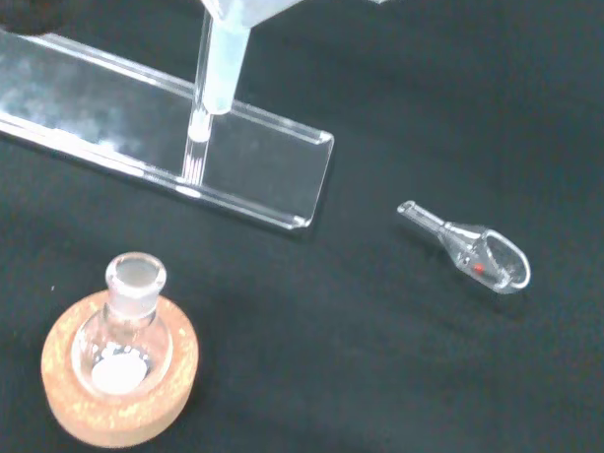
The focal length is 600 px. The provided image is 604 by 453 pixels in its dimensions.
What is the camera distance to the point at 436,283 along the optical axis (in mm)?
433

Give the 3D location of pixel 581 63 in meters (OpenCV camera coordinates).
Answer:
(0.300, -0.175, 0.653)

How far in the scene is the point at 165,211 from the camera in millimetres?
410

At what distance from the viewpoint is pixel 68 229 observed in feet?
1.261

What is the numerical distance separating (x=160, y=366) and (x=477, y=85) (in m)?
0.419

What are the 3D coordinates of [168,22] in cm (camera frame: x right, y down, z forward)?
(-11.5, -17.7, 52.3)

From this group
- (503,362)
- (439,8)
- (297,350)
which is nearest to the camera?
(297,350)

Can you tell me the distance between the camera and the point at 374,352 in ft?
1.275

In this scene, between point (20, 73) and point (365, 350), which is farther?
point (20, 73)

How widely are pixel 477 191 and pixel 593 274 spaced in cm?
10.9

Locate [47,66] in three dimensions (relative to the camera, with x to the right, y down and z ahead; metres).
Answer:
(-0.191, -0.121, 0.457)

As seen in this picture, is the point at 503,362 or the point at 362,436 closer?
the point at 362,436

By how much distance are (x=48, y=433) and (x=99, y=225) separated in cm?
13.3

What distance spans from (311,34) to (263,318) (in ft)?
0.991

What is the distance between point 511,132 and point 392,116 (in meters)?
0.116

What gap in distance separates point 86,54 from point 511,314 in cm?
37.7

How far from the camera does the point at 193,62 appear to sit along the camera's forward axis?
50.2cm

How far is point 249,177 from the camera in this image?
44.4 cm

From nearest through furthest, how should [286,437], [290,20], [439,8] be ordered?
[286,437]
[290,20]
[439,8]

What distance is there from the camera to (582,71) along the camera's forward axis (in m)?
0.643

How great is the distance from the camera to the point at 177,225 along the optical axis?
1.333 feet

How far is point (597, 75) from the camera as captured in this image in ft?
2.120

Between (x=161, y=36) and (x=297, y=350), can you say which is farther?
(x=161, y=36)
